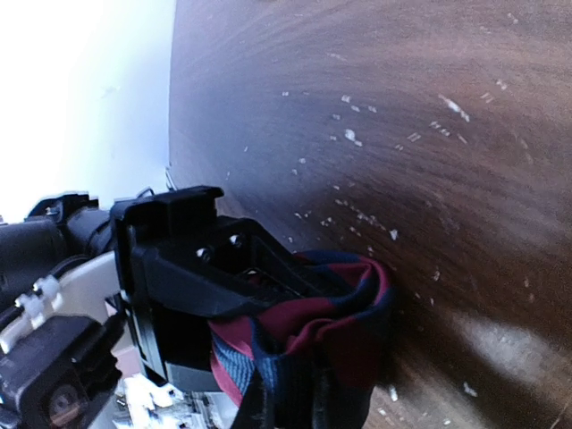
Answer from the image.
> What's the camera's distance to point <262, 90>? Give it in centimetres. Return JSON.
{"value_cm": 19.0}
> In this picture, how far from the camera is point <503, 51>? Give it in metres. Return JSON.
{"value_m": 0.059}
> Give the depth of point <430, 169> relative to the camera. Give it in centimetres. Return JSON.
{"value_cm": 8.9}
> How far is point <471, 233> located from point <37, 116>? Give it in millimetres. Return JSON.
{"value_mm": 832}
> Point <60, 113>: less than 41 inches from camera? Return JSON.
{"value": true}
